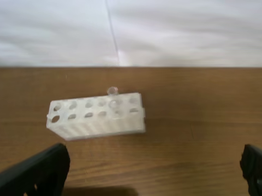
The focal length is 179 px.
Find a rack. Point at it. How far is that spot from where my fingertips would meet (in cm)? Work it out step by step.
Where the fingertips would meet: pixel (154, 154), depth: about 9.9 cm
Rack: pixel (96, 115), depth: about 33.8 cm
Ahead = object depth - fingertip depth = 33.8 - 9.9 = 23.9 cm
Right of the fingertips: about -10.9 cm
Down from the fingertips: about 0.0 cm
Total distance = sqrt(ahead^2 + right^2 + down^2) = sqrt(23.9^2 + (-10.9)^2 + 0.0^2) = 26.3 cm
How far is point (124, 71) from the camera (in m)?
0.500
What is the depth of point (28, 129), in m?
0.413
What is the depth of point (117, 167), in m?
0.374
